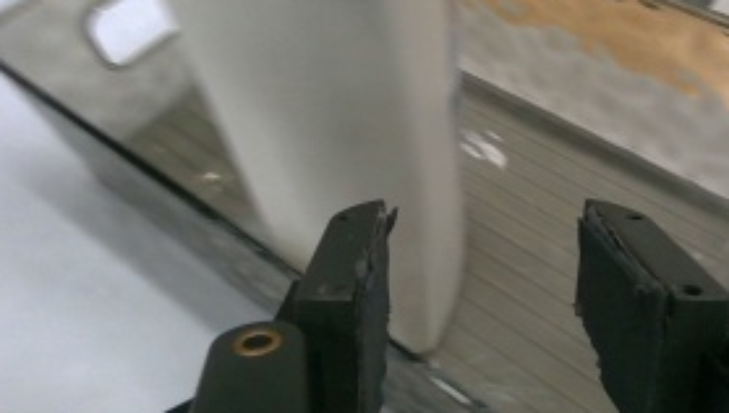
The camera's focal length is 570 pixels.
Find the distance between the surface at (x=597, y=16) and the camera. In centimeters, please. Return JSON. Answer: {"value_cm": 20.4}
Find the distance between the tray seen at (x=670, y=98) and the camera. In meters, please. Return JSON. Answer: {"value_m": 0.206}
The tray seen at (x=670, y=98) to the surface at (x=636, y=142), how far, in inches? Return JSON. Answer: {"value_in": 1.2}
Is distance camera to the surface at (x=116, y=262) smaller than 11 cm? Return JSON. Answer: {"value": false}
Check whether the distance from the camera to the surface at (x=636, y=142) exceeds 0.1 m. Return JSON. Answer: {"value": true}
